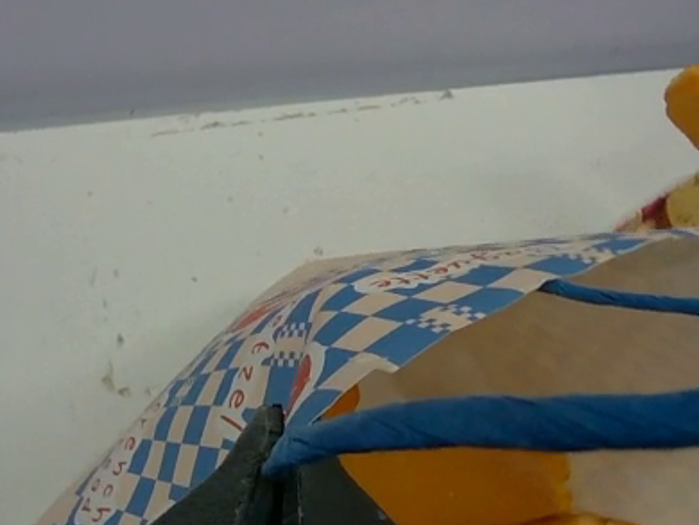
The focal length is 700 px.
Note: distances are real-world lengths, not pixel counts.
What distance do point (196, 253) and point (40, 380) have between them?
0.468ft

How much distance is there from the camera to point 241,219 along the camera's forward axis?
0.55 m

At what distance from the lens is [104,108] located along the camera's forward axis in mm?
605

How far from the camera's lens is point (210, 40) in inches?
23.15

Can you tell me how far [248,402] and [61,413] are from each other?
31.4 cm

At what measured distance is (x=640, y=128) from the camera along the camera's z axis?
722mm

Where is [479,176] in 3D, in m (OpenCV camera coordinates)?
(0.116, -0.076, 0.631)

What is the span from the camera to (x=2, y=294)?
468 mm

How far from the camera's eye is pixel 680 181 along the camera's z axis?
0.67 metres

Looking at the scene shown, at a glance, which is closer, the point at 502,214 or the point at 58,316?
the point at 58,316

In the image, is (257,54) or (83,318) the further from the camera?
(257,54)

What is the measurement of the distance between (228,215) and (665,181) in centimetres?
42.2

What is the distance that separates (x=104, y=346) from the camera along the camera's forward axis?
18.16 inches

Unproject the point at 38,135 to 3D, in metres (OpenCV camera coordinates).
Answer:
(-0.248, -0.101, 0.556)

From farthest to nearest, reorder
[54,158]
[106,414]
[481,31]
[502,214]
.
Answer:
[481,31] → [502,214] → [54,158] → [106,414]

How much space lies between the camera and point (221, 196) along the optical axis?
55.7 centimetres

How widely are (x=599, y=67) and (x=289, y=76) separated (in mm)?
368
